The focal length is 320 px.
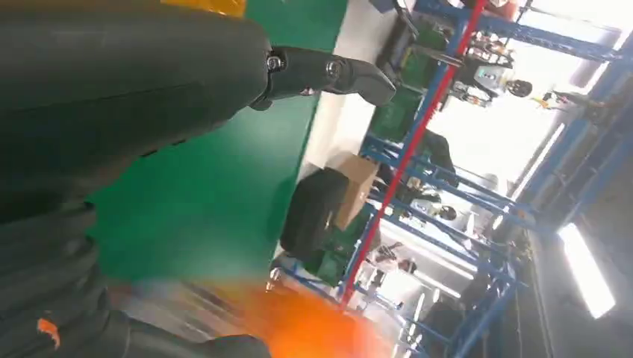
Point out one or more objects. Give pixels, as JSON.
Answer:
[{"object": "bottle", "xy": [313, 324]}]

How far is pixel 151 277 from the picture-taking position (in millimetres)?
494

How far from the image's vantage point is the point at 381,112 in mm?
2236
